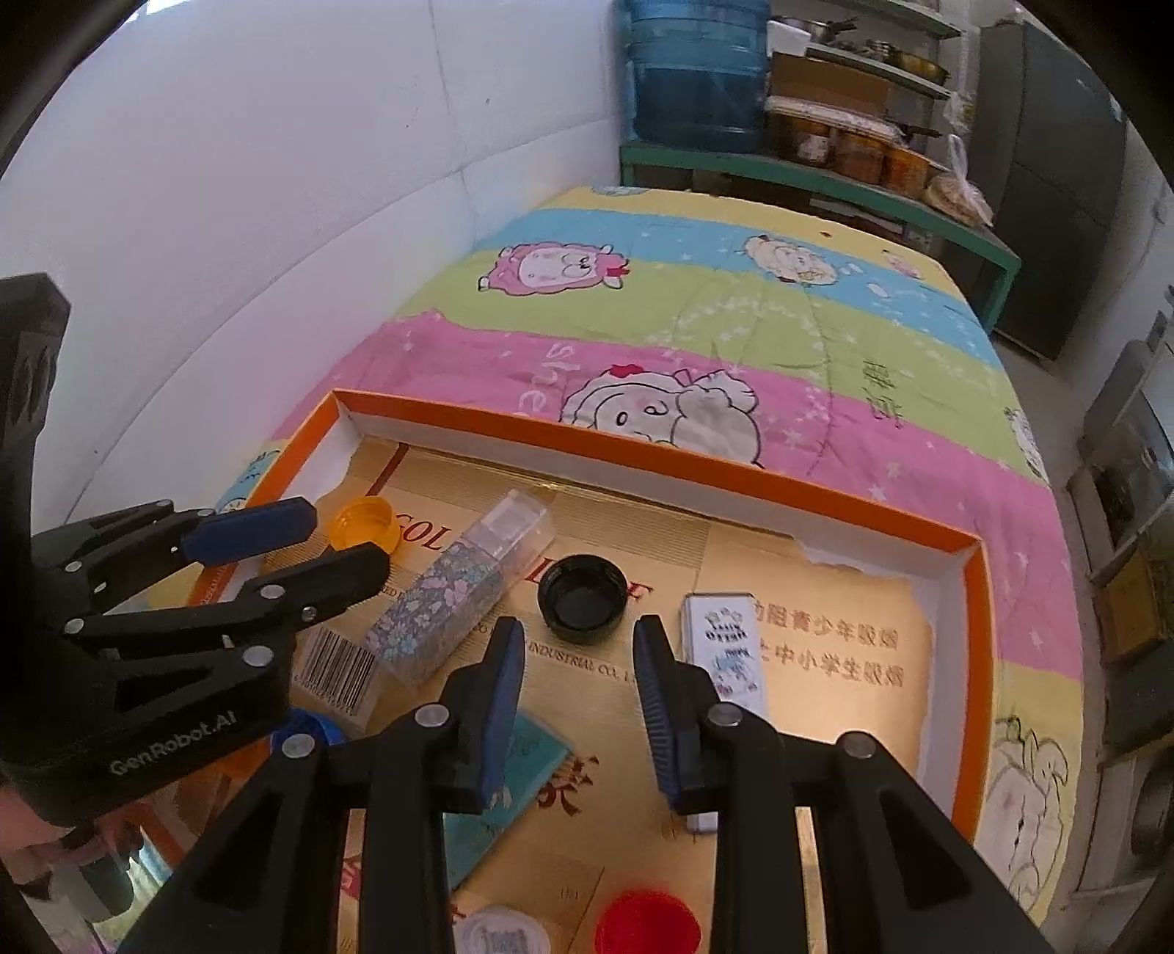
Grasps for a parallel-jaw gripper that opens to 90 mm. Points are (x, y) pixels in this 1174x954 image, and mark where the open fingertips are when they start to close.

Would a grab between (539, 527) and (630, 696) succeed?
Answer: No

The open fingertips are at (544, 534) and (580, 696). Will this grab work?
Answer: No

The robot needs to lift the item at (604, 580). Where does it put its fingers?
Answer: [[578, 544], [590, 671]]

